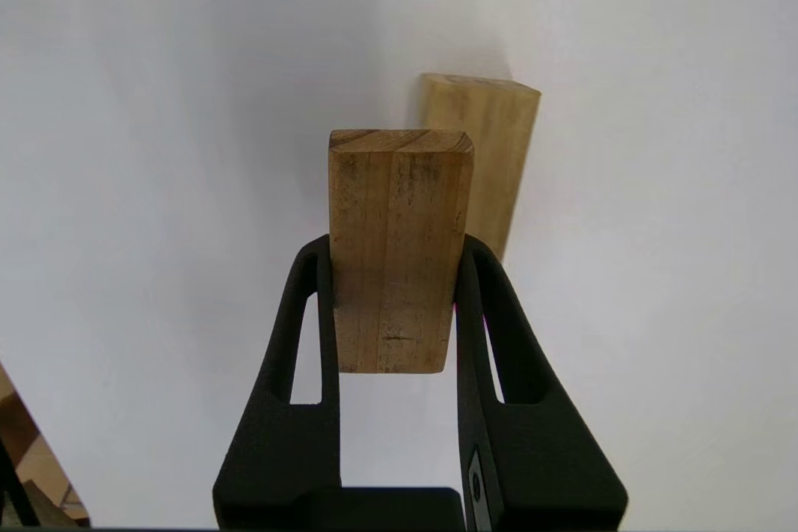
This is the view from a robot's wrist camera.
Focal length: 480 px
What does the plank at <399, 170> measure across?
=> About 3.4 centimetres across.
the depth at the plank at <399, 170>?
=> 11.5 centimetres or so.
